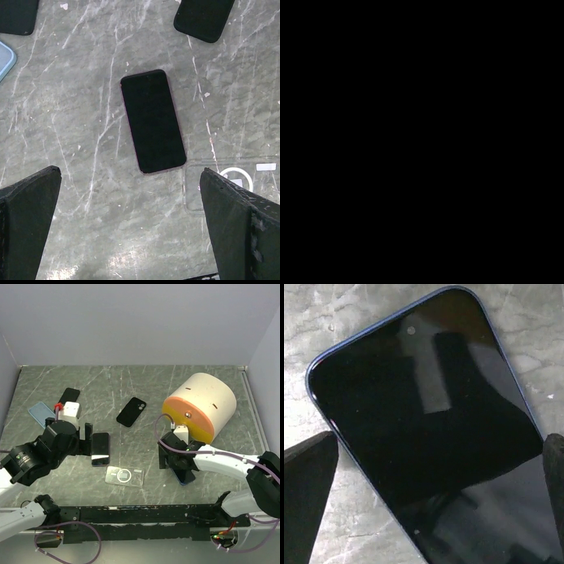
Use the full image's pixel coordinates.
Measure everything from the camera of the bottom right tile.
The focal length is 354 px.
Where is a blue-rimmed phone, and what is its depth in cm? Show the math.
Pixel: (435, 430)
Endpoints: (381, 498), (532, 415)
Size in pixels = √((532 − 381)² + (498 − 415)²) = 172 px
True size ≈ 7.8 cm
Depth = focal length × true size / size in pixels = 354 × 7.8 / 172 = 16.1 cm
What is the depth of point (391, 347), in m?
0.140
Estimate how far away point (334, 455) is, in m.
0.145
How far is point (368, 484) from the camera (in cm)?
16.5
